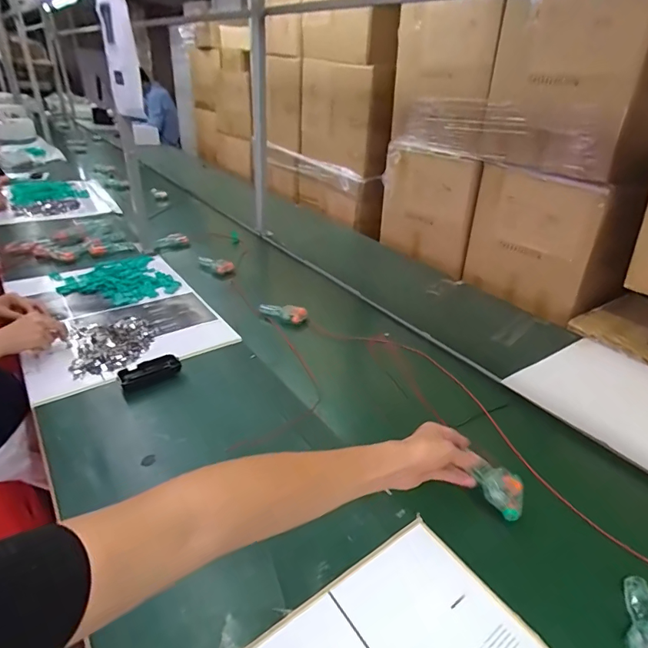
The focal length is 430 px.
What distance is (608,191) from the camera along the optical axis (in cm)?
118.1

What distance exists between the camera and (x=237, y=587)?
517 mm

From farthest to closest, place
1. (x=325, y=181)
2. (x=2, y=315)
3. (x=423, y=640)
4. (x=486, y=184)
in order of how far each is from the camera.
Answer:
(x=325, y=181), (x=486, y=184), (x=2, y=315), (x=423, y=640)

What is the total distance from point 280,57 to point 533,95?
147.9 centimetres

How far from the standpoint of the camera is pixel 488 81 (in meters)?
1.432

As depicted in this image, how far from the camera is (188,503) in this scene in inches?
14.72

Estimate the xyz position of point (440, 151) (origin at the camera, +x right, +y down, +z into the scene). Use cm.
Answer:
(43.6, -63.8, 156.8)

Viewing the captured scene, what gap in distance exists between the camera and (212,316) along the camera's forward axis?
3.674ft

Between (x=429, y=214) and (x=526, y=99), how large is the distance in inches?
19.74

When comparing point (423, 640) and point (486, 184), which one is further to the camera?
point (486, 184)

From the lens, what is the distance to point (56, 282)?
1248mm

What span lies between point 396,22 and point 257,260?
3.299 ft

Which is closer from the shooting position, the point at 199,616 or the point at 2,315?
the point at 199,616

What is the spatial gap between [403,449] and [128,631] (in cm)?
34.7

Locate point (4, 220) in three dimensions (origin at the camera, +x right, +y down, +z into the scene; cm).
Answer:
(-112.2, -37.1, 167.6)

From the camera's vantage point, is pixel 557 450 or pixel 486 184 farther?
pixel 486 184

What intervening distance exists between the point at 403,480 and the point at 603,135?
118.2cm

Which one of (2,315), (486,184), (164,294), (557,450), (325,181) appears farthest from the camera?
(325,181)

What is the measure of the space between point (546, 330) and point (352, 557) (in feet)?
2.738

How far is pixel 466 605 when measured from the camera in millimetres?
505

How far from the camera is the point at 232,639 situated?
0.487 metres

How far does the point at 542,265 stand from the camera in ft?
4.488

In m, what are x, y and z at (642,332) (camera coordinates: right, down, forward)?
(0.915, 0.023, 1.154)
